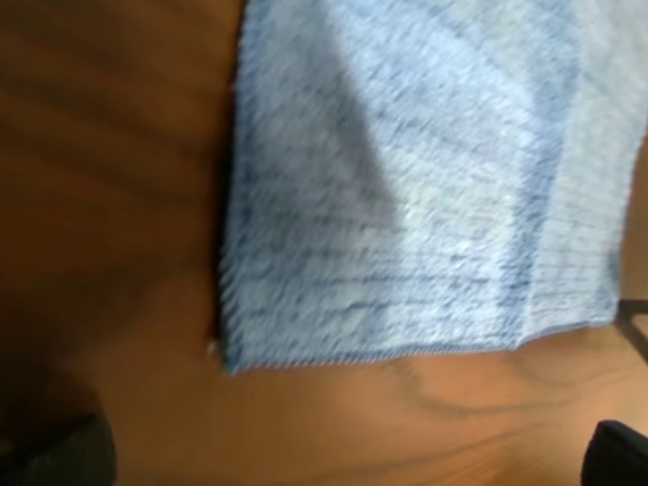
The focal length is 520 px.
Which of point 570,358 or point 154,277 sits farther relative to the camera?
point 570,358

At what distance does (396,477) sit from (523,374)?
103 mm

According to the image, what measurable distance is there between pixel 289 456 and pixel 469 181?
0.350ft

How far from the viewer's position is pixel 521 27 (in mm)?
187

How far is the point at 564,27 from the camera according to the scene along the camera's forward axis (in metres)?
0.21

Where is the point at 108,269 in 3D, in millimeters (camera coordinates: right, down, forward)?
(-38, 5, 94)

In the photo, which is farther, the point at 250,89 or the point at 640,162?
the point at 640,162

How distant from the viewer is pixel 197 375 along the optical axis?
111mm

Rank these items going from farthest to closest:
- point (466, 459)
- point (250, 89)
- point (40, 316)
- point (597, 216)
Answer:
point (597, 216)
point (466, 459)
point (250, 89)
point (40, 316)

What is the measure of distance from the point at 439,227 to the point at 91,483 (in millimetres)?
122

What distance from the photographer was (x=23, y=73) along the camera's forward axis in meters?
0.08

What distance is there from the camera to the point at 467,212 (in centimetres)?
18.1

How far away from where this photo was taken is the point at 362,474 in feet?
0.53

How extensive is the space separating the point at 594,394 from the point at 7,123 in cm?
38.5

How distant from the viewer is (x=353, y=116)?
132 millimetres

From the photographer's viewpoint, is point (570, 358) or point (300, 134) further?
point (570, 358)

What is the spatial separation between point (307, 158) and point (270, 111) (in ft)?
0.05

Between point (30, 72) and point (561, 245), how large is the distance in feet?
0.79

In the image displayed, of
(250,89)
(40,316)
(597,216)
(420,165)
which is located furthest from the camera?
(597,216)

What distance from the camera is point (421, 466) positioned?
0.622ft

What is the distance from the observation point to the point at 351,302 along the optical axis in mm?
142

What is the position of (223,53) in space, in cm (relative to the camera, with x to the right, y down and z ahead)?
(-2.0, -3.7, 10.3)

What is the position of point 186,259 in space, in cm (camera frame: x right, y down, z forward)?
(-2.7, 0.3, 10.5)
